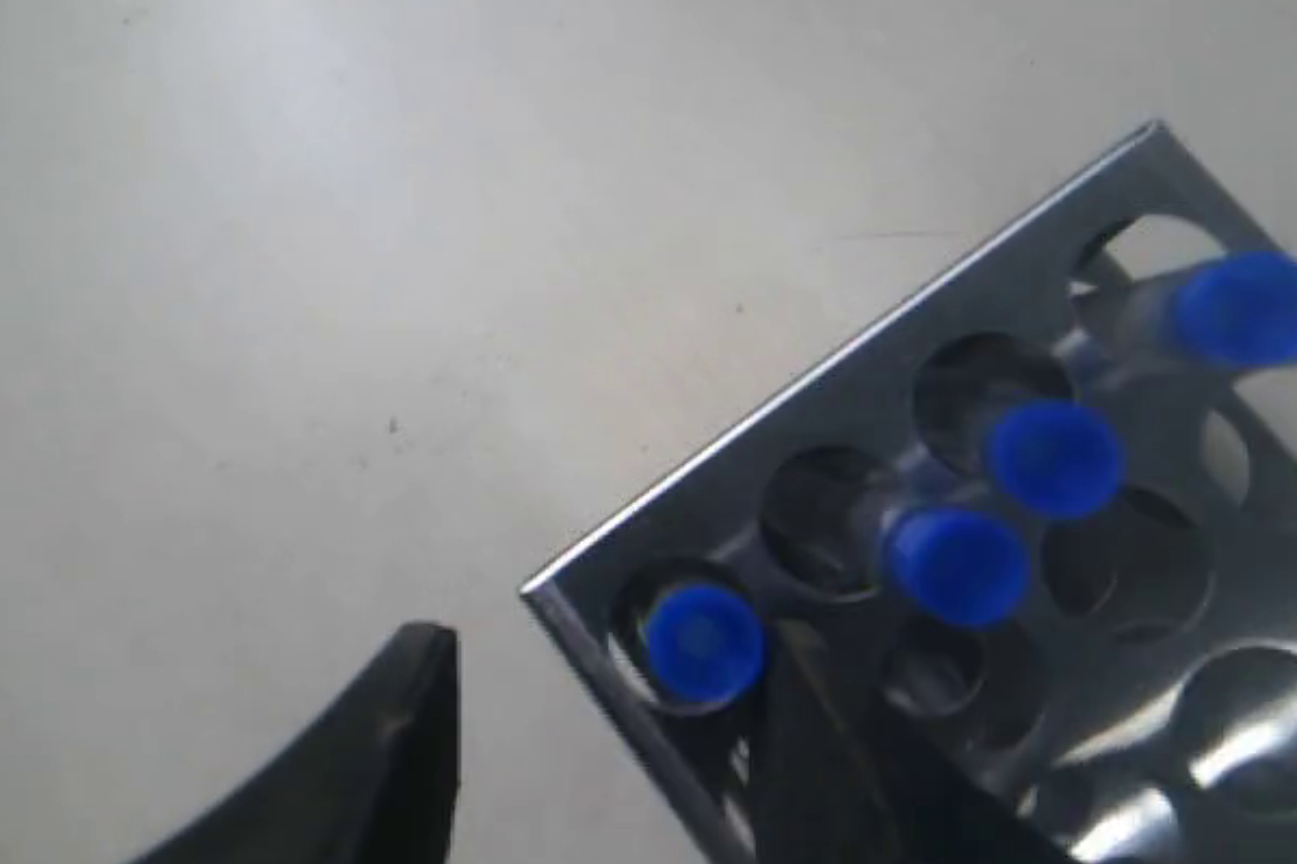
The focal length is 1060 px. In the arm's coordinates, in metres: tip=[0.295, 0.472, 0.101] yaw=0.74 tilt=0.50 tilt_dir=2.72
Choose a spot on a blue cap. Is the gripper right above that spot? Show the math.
Blue cap: at (1237, 312)
Where the gripper would land: (638, 672)
Offset right in the picture ≈ 0.063 m
Offset up in the picture ≈ 0.042 m
Picture right, in the arm's axes = (cos(yaw), sin(yaw)) = (cos(0.74), sin(0.74)) = (0.738, 0.674)
Picture up, in the arm's axes = (-sin(yaw), cos(yaw)) = (-0.674, 0.738)
Move = offset right × picture right + offset up × picture up = 0.063 × (0.738, 0.674) + 0.042 × (-0.674, 0.738) = (0.018, 0.073) m
Target = tip + move = (0.295, 0.472) + (0.018, 0.073) = (0.313, 0.545) m
Distance to move = √(0.018² + 0.073²) = 0.075 m
Lined up (within 0.02 m)? 0.075 ≥ 0.02, so no
